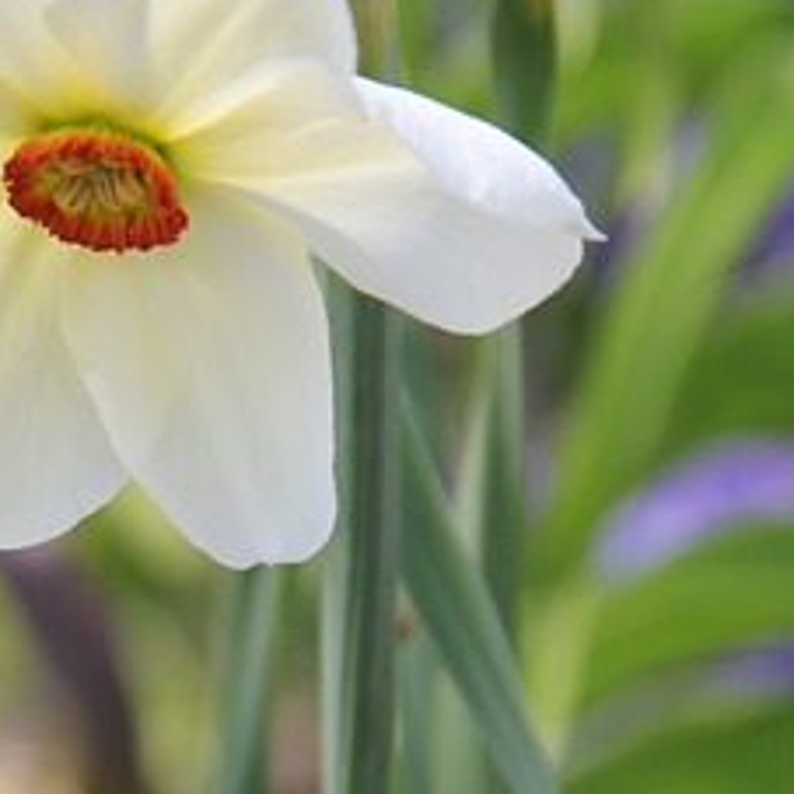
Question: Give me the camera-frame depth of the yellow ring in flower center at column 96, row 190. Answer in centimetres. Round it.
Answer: It's about 35 centimetres away.

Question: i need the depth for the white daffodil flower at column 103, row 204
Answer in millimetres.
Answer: 352 millimetres from the camera.

